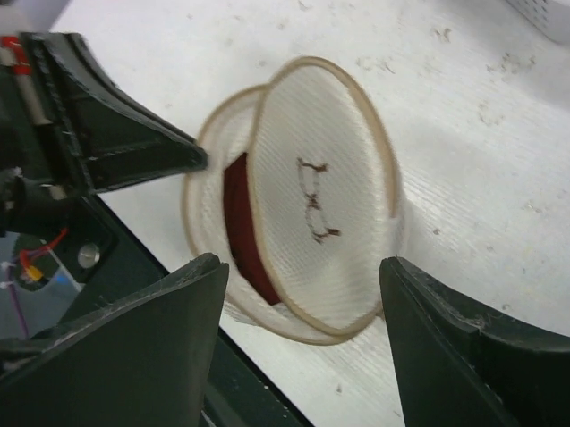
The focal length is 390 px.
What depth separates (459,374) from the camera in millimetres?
72

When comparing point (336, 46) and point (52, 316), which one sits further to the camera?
point (52, 316)

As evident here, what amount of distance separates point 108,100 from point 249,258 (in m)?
0.135

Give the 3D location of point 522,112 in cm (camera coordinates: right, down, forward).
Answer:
(19.9, -8.5, 31.2)

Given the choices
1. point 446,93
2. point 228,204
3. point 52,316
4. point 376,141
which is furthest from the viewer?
point 52,316

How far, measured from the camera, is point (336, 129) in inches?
7.85

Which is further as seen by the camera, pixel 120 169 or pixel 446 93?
pixel 446 93

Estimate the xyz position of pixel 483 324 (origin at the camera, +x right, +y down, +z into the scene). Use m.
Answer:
(0.040, 0.023, 0.076)

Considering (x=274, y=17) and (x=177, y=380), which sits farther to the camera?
(x=274, y=17)

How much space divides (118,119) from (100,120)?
11 mm

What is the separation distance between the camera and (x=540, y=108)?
306 mm

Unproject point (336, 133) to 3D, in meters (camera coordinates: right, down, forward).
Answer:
(0.027, -0.041, 0.199)

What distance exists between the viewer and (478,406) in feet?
0.210

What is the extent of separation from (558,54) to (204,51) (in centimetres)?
36.6

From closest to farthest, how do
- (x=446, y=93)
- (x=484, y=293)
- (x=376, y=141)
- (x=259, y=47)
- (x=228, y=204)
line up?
(x=376, y=141) → (x=228, y=204) → (x=484, y=293) → (x=446, y=93) → (x=259, y=47)

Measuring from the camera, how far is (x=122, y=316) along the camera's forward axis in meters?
0.087

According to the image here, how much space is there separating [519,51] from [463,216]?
0.154 meters

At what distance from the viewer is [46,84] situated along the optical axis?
0.233 meters

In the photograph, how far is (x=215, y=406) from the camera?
1.201 ft

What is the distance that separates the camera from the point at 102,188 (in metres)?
0.267

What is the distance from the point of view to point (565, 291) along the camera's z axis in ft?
0.899

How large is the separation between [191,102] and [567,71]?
37.5 centimetres

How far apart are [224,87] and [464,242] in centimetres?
30.4
